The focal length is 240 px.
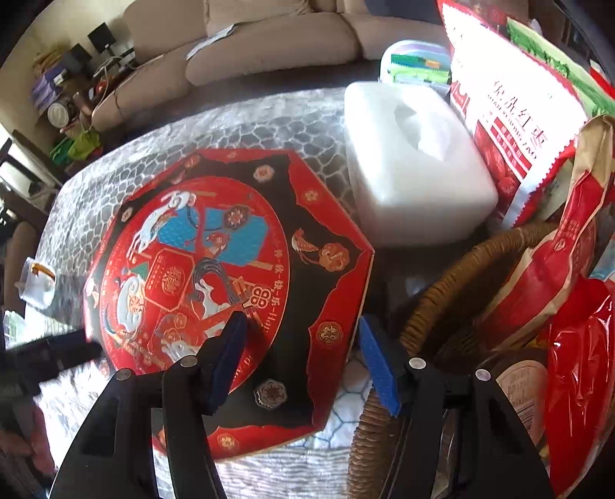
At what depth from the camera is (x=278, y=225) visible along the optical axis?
0.492 feet

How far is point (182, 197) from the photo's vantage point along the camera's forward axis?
0.582 feet

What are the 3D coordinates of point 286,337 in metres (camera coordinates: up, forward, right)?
(-0.044, 0.122, -0.009)

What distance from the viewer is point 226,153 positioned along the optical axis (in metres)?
0.191

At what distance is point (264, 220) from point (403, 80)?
0.769ft

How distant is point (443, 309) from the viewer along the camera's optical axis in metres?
0.134

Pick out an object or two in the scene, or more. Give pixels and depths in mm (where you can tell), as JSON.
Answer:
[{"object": "white tissue box", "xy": [419, 169], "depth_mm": 149}, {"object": "beige sofa", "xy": [269, 38]}, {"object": "red-and-white snack bag", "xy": [511, 115]}, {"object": "table", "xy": [238, 119], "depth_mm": 343}]

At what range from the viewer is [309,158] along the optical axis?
285mm

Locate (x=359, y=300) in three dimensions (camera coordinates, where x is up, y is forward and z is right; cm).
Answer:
(-2.5, 12.5, 3.1)

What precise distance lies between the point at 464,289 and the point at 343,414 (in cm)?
14.7

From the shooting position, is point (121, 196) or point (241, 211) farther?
point (121, 196)

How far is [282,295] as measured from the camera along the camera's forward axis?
13.1 centimetres

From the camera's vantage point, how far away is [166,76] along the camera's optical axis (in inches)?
24.50

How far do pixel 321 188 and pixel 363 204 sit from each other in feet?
0.172

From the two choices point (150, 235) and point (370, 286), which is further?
point (370, 286)

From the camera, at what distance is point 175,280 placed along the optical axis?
14.6 centimetres

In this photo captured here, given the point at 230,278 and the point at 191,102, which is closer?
the point at 230,278

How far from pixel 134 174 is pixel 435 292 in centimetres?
48.4
